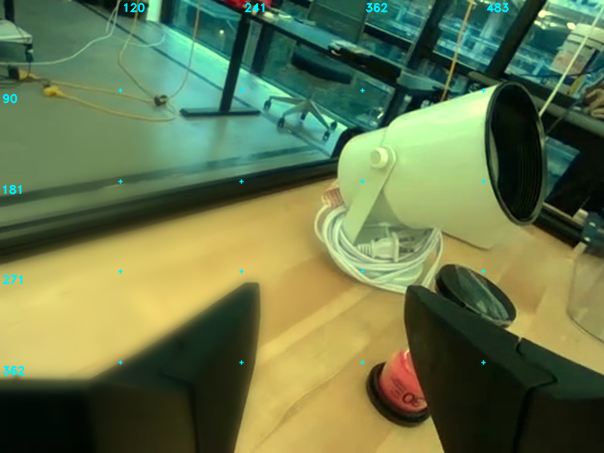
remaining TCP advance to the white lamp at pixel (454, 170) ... 20 centimeters
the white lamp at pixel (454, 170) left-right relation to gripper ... right
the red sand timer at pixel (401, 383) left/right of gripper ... right
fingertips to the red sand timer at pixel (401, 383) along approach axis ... 11 centimeters
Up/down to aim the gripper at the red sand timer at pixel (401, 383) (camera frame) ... down
